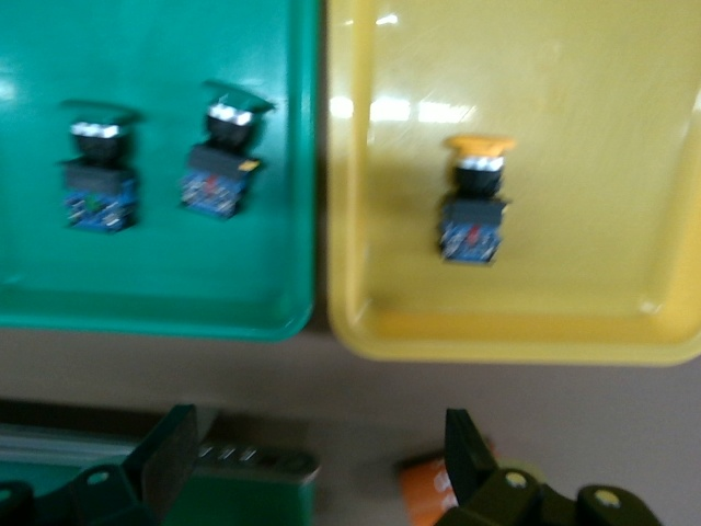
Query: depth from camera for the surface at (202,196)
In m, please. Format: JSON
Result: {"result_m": 0.26}
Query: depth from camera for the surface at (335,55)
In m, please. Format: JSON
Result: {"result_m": 0.24}
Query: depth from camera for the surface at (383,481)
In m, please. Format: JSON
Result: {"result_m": 0.35}
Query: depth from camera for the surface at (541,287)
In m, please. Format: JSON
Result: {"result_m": 0.30}
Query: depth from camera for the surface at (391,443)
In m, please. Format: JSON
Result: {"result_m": 0.34}
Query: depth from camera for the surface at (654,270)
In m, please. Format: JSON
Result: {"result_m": 0.30}
